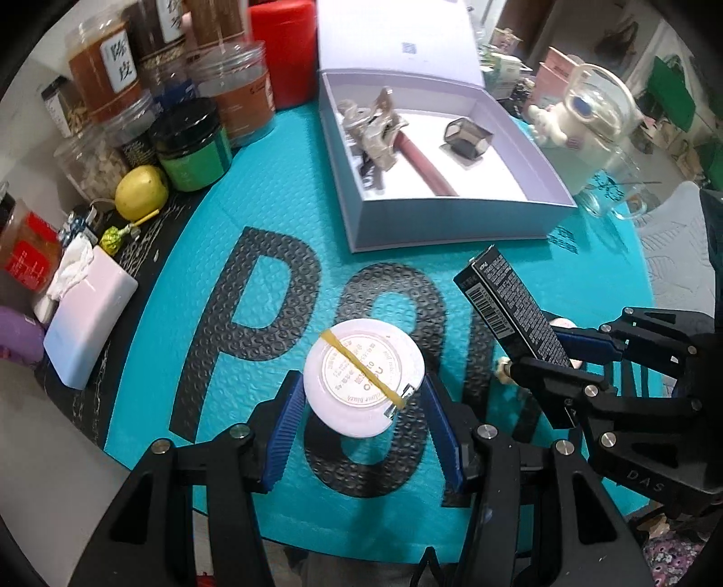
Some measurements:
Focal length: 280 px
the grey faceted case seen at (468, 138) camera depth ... 24.9cm
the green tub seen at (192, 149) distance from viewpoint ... 18.3cm
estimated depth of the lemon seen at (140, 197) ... 17.9cm
